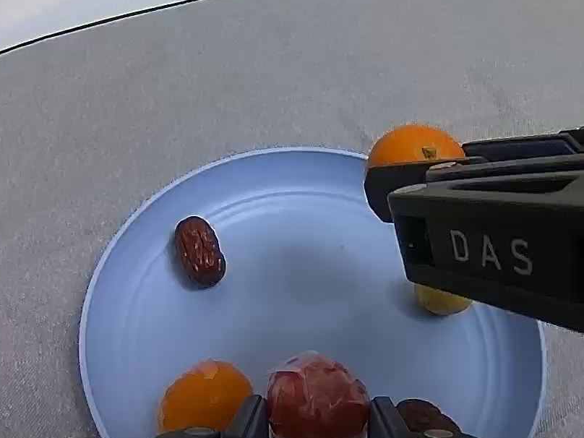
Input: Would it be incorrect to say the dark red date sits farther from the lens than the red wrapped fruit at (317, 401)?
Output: no
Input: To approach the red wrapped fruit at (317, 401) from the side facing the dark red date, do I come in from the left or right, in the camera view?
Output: left
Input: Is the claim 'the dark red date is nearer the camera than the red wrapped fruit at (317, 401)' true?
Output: no
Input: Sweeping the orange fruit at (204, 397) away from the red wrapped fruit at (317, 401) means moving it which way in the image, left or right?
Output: left
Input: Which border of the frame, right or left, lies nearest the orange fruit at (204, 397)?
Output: left
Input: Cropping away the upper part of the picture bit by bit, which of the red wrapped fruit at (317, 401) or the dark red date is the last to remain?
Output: the red wrapped fruit
